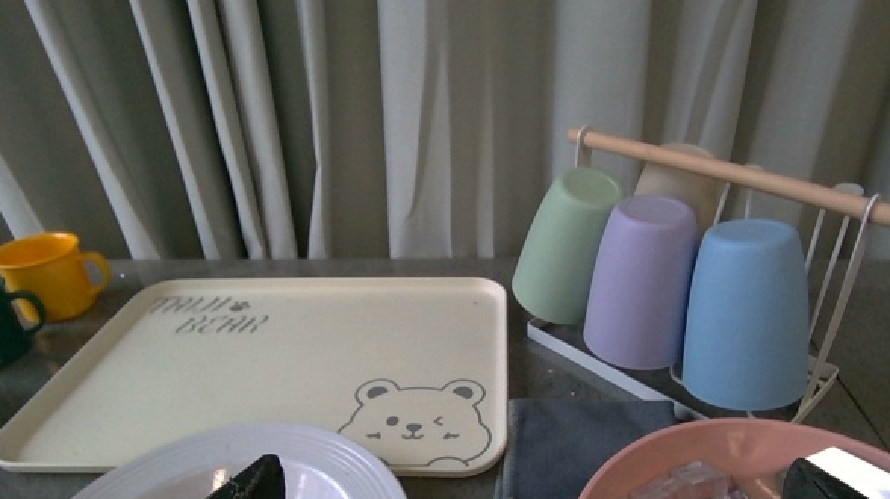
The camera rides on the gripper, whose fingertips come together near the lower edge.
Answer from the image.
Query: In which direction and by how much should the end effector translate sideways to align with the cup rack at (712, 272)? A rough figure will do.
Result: Something like 13cm to the right.
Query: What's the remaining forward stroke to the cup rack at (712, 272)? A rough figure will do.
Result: 26cm more.
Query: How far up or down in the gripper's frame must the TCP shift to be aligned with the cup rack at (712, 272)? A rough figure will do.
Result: It's 8cm down in the gripper's frame.
